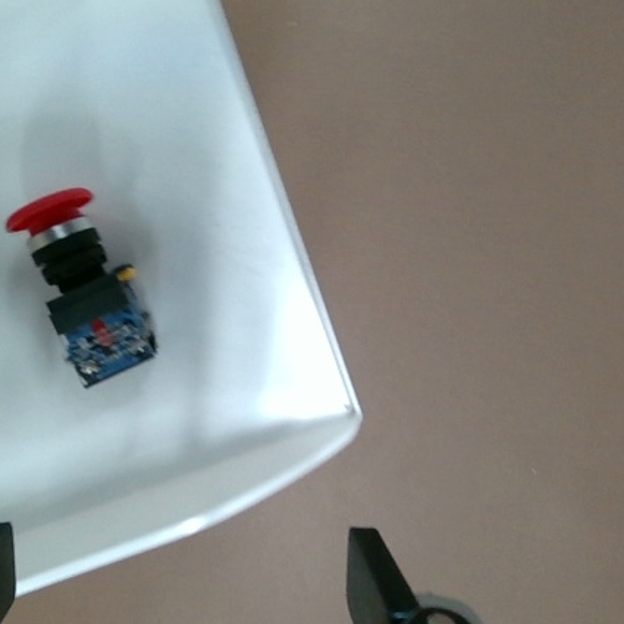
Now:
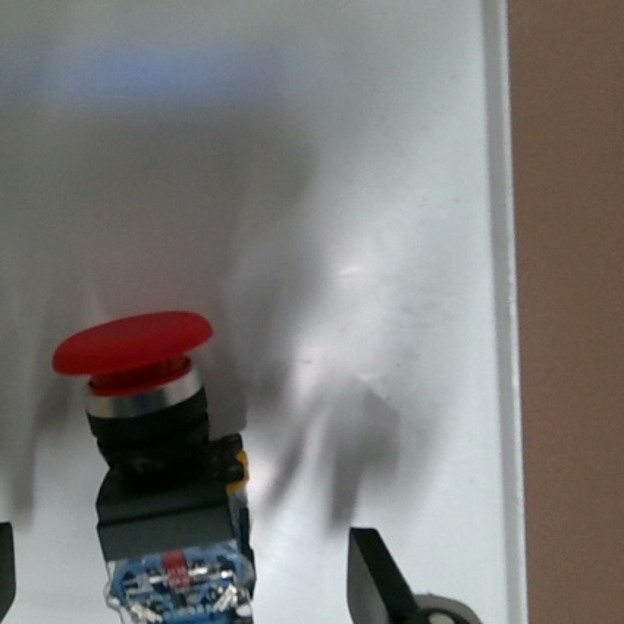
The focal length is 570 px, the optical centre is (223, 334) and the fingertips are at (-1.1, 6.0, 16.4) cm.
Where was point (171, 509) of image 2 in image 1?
[88, 293]
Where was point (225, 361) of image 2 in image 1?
[115, 226]
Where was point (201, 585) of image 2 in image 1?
[118, 337]
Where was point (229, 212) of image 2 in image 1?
[90, 145]
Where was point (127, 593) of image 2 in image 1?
[75, 353]
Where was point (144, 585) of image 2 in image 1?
[84, 345]
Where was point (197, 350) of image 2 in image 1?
[88, 209]
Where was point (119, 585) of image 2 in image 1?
[70, 349]
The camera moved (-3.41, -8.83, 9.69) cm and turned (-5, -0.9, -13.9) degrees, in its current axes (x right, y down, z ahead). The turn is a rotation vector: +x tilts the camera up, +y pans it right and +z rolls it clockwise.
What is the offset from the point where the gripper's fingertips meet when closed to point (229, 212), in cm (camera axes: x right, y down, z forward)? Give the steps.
Same point in image 1: (90, 145)
Lens distortion: small
Corrected for the turn = (90, 145) rotated by (5, 0.9, 13.9) degrees = (152, 62)
Disparity in y = 62 - 212 = -150 px
Pixels from centre = 62 - 334 = -272 px
Depth = (focal length · move down - pixels from centre · move ahead) / disparity = (570 · (-8.83) - (-272) · 9.69) / (-150) = (-5033.1 - (-2635.68)) / (-150) = -2397.42 / (-150) = 16.0 cm
Right of the camera = (x - centre x) · depth / focal length = (229 - 223) · 16.0 / 570 = 0.2 cm
Down from the camera = (y - centre y) · depth / focal length = (212 - 334) · 16.0 / 570 = -3.4 cm
From the fingertips = (right, down, depth) - fingertips = (0.2, -3.4, 16.0) - (-1.1, 6.0, 16.4) = (1.3, -9.4, -0.4) cm
Would closing now pinch that exact spot? no
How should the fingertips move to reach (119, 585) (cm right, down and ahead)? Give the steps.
Same point in image 1: (70, 349)
Lens distortion: small
Corrected for the turn = (70, 349) rotated by (5, 0.9, 13.9) degrees = (86, 264)
Disparity in y = 264 - 585 = -321 px
Pixels from centre = 264 - 334 = -70 px
Depth = (focal length · move down - pixels from centre · move ahead) / disparity = (570 · (-8.83) - (-70) · 9.69) / (-321) = (-5033.1 - (-678.3)) / (-321) = -4354.8 / (-321) = 13.6 cm
Right of the camera = (x - centre x) · depth / focal length = (119 - 223) · 13.6 / 570 = -2.5 cm
Down from the camera = (y - centre y) · depth / focal length = (585 - 334) · 13.6 / 570 = 6.0 cm
From the fingertips = (right, down, depth) - fingertips = (-2.5, 6.0, 13.6) - (-1.1, 6.0, 16.4) = (-1.4, 0.0, -2.8) cm
Would closing now pinch that exact spot? maybe
